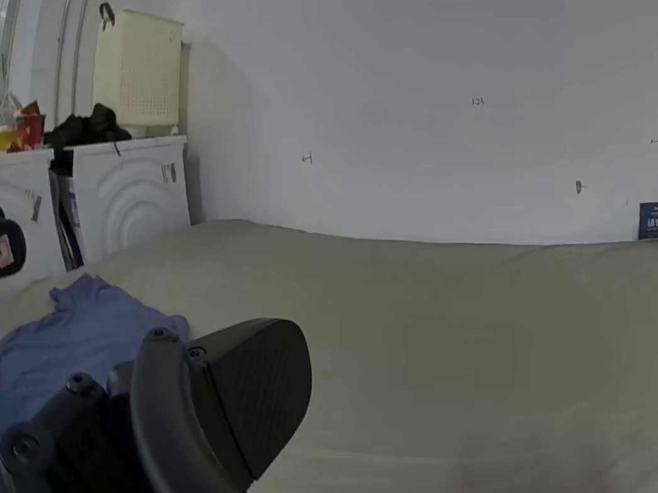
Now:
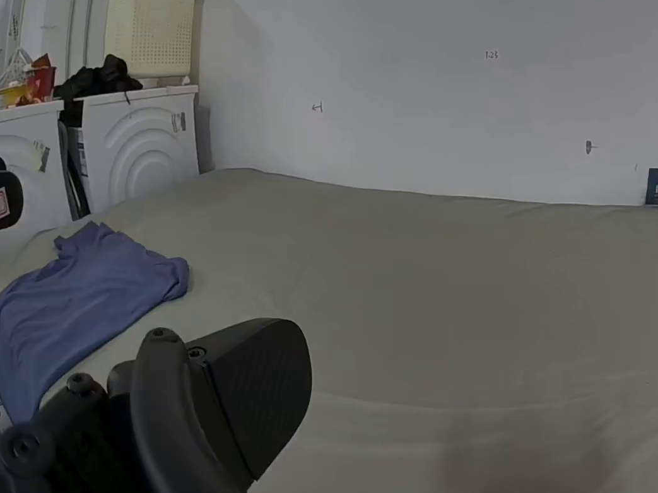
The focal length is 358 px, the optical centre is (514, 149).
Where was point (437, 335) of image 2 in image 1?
[440, 386]
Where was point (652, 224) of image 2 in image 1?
[647, 258]
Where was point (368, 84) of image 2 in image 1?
[356, 133]
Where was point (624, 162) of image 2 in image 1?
[614, 199]
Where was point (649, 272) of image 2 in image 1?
[646, 308]
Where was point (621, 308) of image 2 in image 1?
[621, 346]
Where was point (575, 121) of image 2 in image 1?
[563, 161]
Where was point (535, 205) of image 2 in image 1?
[529, 248]
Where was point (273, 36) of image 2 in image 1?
[260, 86]
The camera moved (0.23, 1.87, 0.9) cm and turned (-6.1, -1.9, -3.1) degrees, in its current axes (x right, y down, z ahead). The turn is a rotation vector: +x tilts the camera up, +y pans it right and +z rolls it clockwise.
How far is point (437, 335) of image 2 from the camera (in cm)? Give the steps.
Same point in image 1: (440, 386)
Lens distortion: too large to triangulate
Estimated depth ≈ 46.8 cm
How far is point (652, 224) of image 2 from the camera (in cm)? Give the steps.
Same point in image 1: (647, 258)
Lens distortion: too large to triangulate
Estimated depth ≈ 95.7 cm
